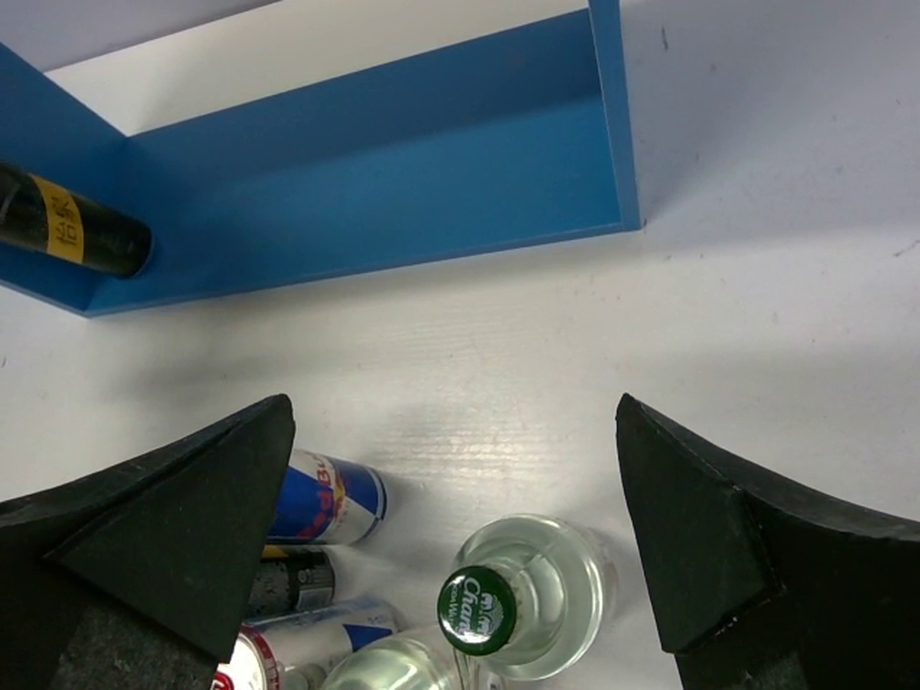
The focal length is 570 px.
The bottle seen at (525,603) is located 0.080 m from the end effector's fingertips.
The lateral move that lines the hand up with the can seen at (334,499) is 0.073 m left.
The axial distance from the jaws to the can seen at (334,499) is 0.054 m.
